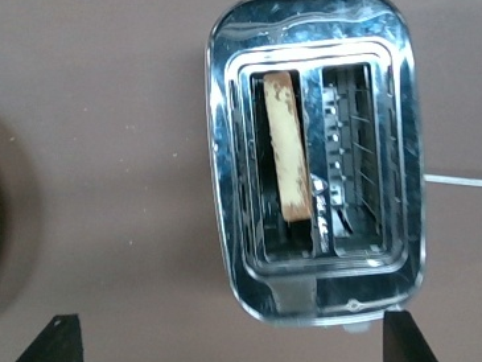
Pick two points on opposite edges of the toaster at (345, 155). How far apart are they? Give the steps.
Actual span ≈ 15.3 cm
Edge pixels: (211, 166), (421, 149)
Span in the image = sqrt((421 - 211)^2 + (166 - 149)^2) = 211 px
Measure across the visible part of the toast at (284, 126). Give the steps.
Actual span ≈ 10.7 cm
Edge pixels: (276, 73), (299, 219)
Span in the image = sqrt((299 - 276)^2 + (219 - 73)^2) = 148 px
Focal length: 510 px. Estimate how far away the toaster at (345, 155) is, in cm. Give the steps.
Depth = focal length * actual span / span in the image = 510 * 15.3 / 211 = 37.0 cm
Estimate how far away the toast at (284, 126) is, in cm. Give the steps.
Depth = focal length * actual span / span in the image = 510 * 10.7 / 148 = 36.9 cm
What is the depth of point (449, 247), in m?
0.556
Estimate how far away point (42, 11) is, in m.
0.551
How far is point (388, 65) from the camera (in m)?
0.368
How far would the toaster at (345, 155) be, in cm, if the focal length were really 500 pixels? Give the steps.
Depth = focal length * actual span / span in the image = 500 * 15.3 / 211 = 36.3 cm
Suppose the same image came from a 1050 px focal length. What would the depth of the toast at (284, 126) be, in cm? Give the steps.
Depth = focal length * actual span / span in the image = 1050 * 10.7 / 148 = 75.9 cm
